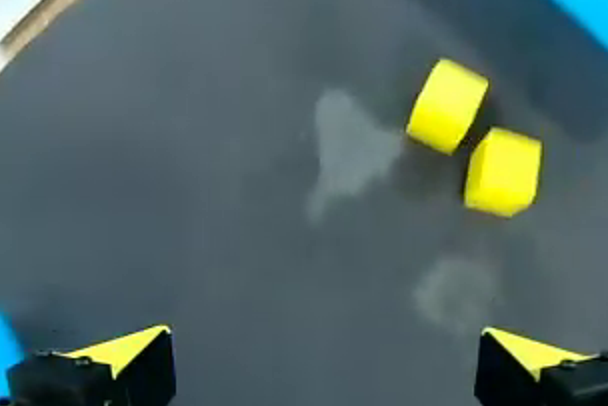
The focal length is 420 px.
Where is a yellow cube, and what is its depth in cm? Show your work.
Pixel: (449, 103)
Opposite edges: (421, 94), (473, 120)
Size in pixels = sqrt((473 - 421)**2 + (120 - 94)**2) = 58 px
Actual size ~ 3.0 cm
Depth = focal length * actual size / size in pixels = 420 * 3.0 / 58 = 21.7 cm
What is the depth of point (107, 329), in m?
0.210
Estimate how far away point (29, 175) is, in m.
0.239
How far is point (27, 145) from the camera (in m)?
0.245
